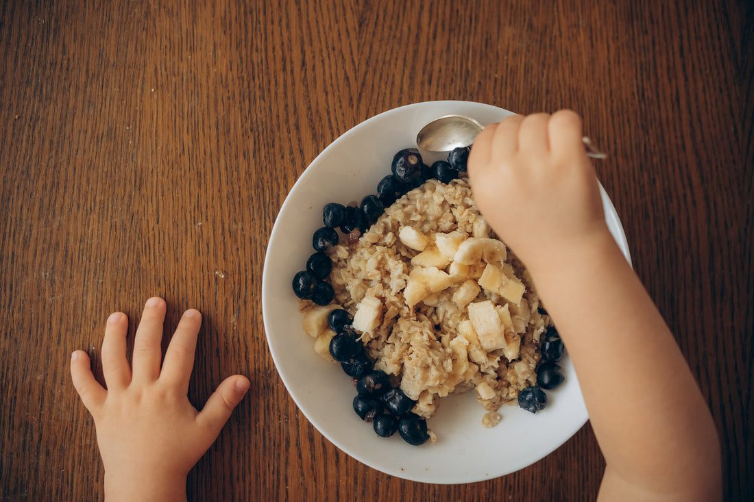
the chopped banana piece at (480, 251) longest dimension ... 2.7 cm.
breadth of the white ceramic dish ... 20.5 cm.
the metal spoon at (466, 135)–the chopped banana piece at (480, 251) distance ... 6.5 cm.
